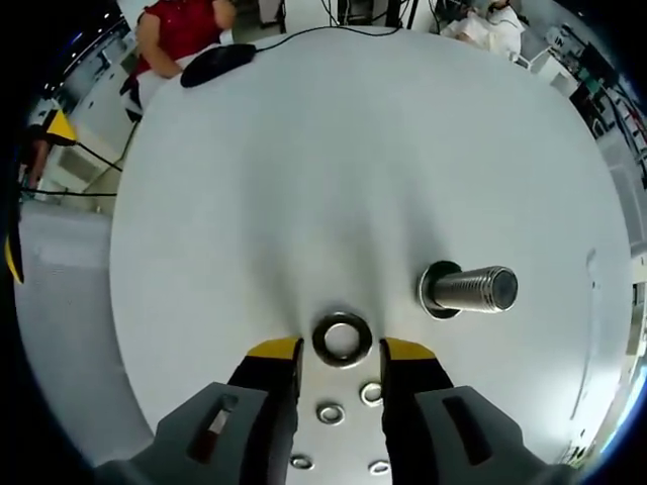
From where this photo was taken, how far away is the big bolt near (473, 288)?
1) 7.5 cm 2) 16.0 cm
1)
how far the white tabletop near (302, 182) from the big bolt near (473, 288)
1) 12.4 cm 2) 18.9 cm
1)
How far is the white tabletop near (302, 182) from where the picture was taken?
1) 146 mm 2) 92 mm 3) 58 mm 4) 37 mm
1)
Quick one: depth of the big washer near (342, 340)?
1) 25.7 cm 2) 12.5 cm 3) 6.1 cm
2)
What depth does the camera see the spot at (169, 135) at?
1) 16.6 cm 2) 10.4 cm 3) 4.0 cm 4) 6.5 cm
1)
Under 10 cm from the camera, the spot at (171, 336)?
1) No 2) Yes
1)
